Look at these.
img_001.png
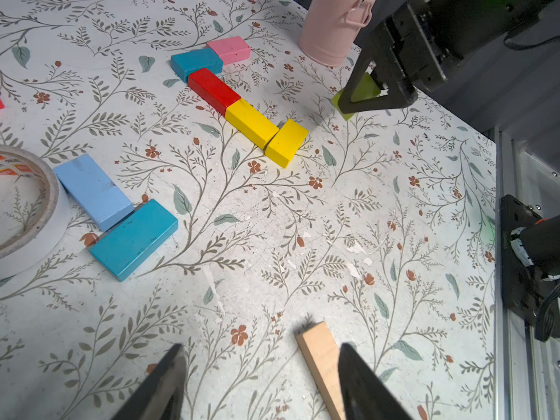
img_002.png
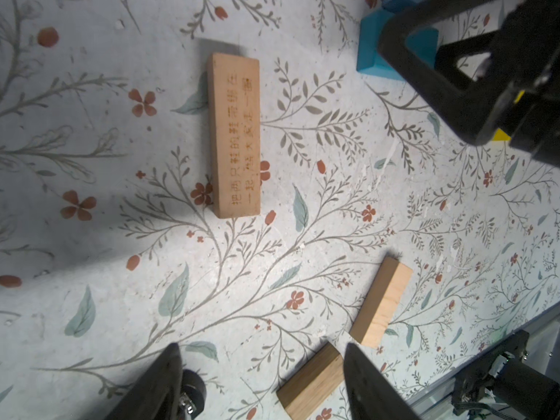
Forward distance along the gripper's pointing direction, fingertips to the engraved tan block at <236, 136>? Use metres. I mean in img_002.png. 0.066
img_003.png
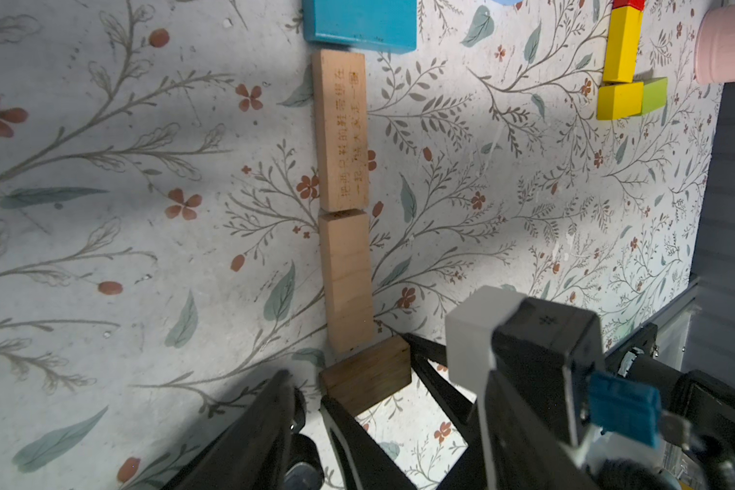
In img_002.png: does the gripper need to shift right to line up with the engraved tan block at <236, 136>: no
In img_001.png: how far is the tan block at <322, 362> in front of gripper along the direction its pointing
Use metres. 0.059
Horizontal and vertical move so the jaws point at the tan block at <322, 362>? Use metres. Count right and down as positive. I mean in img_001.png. (0.047, 0.090)
